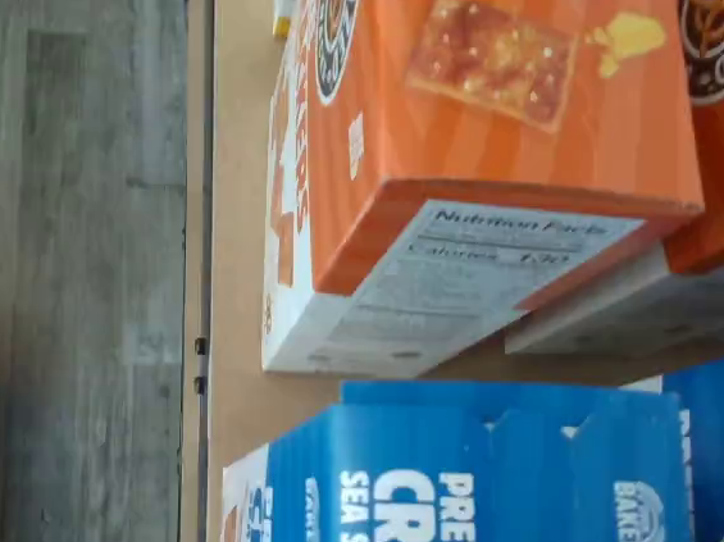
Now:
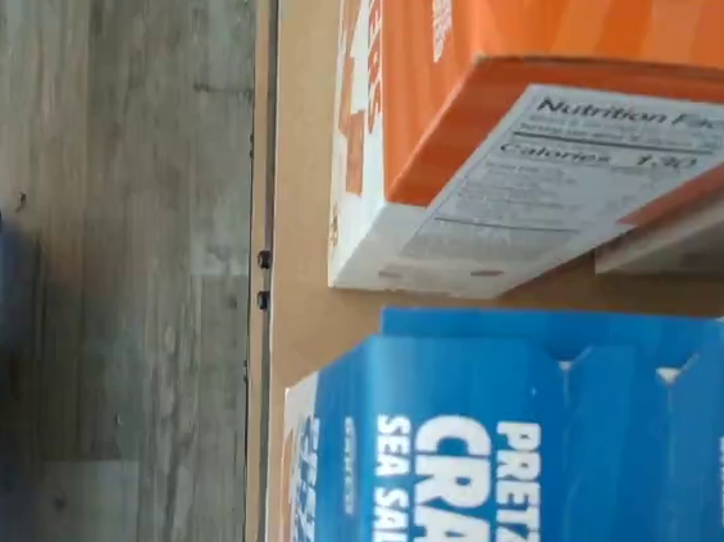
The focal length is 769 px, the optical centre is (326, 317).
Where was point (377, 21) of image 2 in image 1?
[303, 138]
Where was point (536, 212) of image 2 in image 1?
[443, 300]
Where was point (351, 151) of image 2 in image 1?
[282, 247]
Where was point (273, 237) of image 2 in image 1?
[210, 325]
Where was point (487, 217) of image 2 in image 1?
[403, 305]
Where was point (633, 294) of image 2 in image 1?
[539, 372]
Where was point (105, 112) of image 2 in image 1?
[38, 207]
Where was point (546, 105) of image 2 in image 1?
[442, 215]
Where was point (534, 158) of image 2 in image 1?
[437, 256]
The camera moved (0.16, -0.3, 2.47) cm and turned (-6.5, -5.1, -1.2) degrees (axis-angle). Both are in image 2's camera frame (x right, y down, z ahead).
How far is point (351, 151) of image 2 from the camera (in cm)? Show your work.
Same point in image 1: (282, 247)
Lens distortion: small
Without the rotation = (282, 247) rotated by (6.5, 5.1, 1.2) degrees = (353, 158)
Disparity in y = 158 - 151 = 7 px, too small to triangulate
Depth by eye ~ 26.0 cm
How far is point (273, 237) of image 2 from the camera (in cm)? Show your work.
Same point in image 1: (210, 325)
Lens distortion: small
Without the rotation = (210, 325) rotated by (6.5, 5.1, 1.2) degrees = (280, 236)
Disparity in x = 280 - 273 = 7 px, too small to triangulate
Depth by eye ~ 33.2 cm
